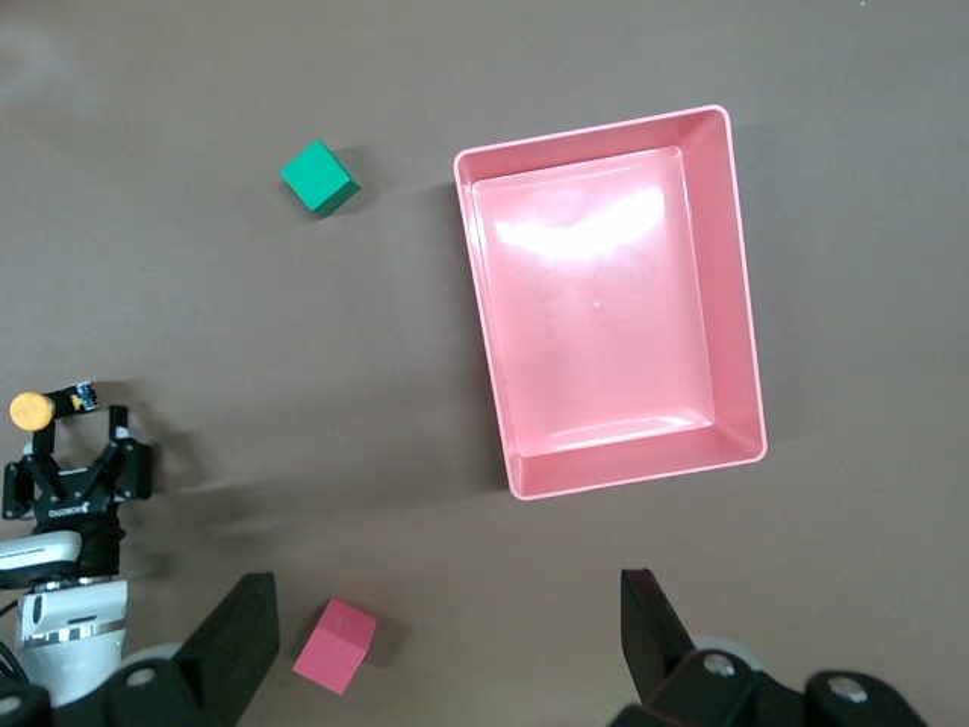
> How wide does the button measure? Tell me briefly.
Approximately 0.041 m.
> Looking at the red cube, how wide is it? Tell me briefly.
0.063 m
